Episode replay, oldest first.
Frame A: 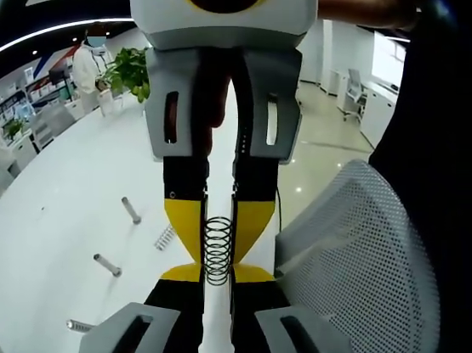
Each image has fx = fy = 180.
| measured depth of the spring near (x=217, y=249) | 10.5 centimetres. |
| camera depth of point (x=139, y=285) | 19.3 centimetres. |
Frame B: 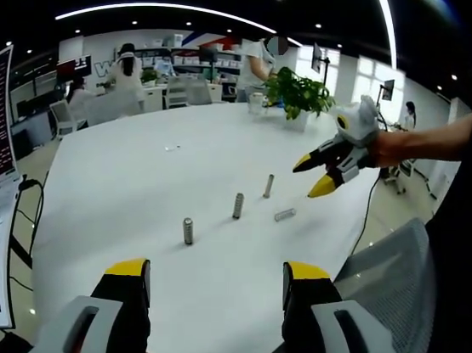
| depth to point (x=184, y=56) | 453.2 centimetres. |
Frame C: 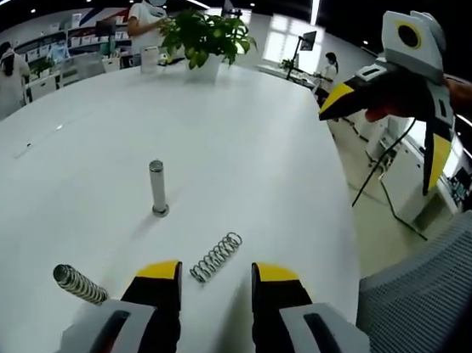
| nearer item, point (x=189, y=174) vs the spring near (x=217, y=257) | The spring near (x=217, y=257). |
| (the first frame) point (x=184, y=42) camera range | 6.6 centimetres. |
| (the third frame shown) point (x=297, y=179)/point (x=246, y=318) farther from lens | Point (x=297, y=179). |
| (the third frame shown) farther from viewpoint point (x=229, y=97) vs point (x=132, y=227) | Point (x=229, y=97). |
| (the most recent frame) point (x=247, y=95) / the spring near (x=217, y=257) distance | 58.5 centimetres. |
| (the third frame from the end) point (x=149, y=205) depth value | 30.7 centimetres. |
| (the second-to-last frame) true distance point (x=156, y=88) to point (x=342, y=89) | 505.0 centimetres. |
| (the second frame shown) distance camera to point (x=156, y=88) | 249.0 centimetres. |
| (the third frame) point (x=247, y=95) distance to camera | 59.9 centimetres. |
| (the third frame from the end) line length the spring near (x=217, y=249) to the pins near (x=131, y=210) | 22.0 centimetres. |
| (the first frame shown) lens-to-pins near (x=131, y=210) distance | 25.6 centimetres. |
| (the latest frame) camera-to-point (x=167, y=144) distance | 25.6 centimetres. |
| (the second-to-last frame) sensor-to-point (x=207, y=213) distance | 35.4 centimetres. |
